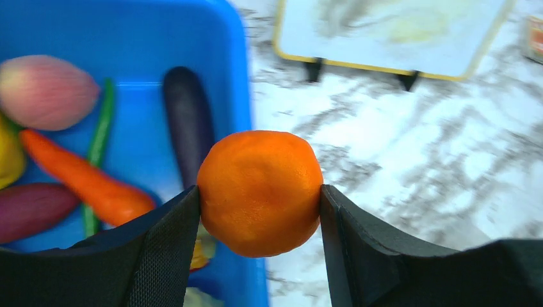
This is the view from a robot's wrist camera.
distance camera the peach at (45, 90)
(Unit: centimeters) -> 24.1 cm
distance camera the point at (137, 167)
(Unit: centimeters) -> 30.7 cm
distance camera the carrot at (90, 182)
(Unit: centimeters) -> 25.6 cm
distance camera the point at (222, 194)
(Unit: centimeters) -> 13.4 cm
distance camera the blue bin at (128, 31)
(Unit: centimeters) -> 24.9 cm
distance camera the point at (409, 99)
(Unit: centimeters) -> 41.7 cm
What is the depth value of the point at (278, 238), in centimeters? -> 13.7 cm
